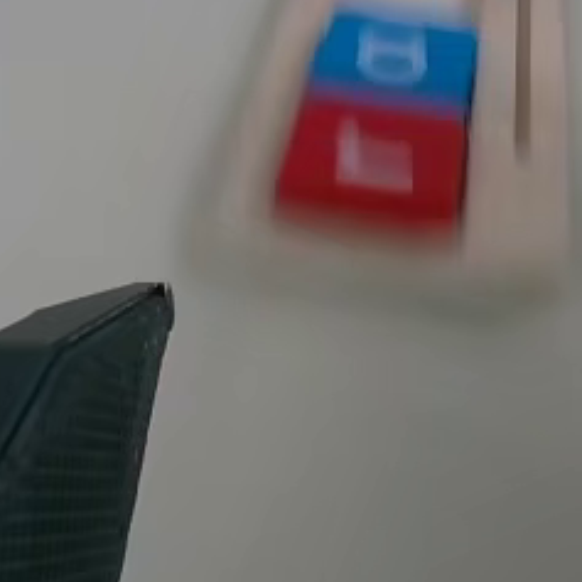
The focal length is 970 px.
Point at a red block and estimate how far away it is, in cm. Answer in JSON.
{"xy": [374, 165], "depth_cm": 18.6}
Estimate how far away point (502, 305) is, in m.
0.175
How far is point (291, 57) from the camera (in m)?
0.222
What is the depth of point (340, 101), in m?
0.197
